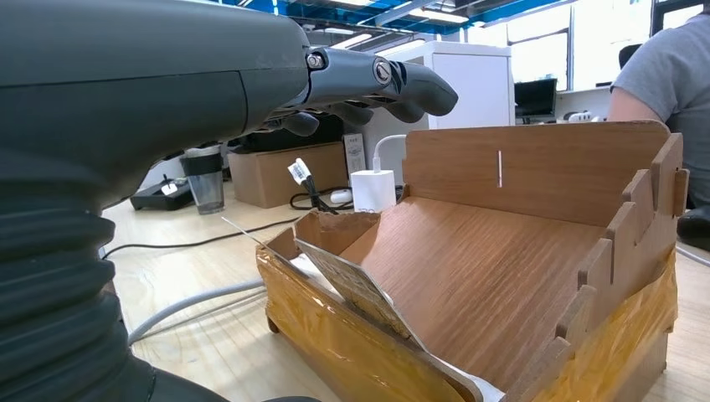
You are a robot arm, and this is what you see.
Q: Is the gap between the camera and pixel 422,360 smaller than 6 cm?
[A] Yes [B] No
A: B
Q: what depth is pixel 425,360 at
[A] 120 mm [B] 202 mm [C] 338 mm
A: A
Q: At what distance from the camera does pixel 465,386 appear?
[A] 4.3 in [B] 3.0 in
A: A
